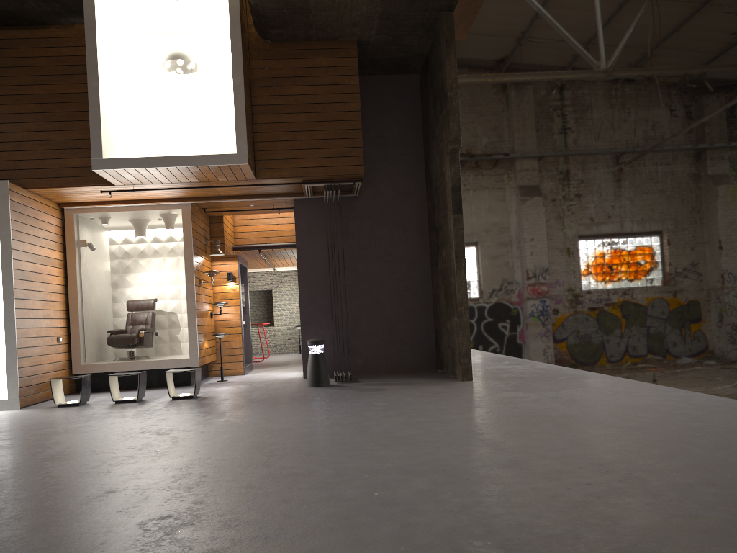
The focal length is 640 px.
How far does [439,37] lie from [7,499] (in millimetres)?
7928

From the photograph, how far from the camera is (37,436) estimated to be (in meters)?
6.11

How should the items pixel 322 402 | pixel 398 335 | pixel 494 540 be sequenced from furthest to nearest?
pixel 398 335 → pixel 322 402 → pixel 494 540

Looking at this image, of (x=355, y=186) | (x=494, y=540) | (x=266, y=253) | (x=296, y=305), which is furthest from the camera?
(x=296, y=305)

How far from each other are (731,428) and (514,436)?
1560 millimetres

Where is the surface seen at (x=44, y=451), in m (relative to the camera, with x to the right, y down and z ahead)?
(-2.68, 1.19, 5.28)

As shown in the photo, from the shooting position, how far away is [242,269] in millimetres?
13486

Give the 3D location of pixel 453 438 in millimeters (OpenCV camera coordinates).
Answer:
(642, 990, 4838)

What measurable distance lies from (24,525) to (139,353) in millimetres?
9135

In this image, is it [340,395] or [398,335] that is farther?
[398,335]

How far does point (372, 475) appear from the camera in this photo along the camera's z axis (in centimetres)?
385

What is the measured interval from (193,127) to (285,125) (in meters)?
1.68

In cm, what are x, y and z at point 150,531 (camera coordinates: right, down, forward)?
(-104, 106, 303)

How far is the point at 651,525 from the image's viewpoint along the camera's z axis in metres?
2.72

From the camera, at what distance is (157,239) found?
12.1m

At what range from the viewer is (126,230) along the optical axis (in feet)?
39.4

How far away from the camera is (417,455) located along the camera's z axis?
4.34 meters

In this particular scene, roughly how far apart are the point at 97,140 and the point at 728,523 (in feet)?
26.5

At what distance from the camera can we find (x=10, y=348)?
8.54 meters

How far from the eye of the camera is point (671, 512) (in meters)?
2.87

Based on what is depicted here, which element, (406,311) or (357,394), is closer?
(357,394)

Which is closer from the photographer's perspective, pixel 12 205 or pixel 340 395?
pixel 340 395

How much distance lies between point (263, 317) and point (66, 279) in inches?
420
